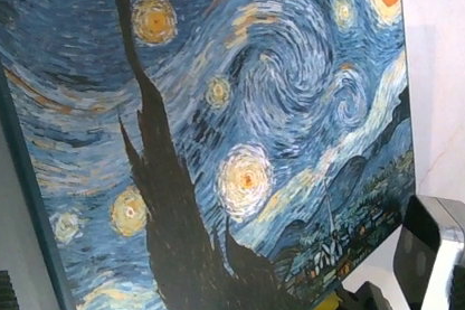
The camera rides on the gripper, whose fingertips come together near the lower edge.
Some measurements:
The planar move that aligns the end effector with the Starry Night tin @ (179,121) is 1.2 centimetres to the left and 2.8 centimetres up.
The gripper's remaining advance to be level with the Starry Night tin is 2.8 centimetres.
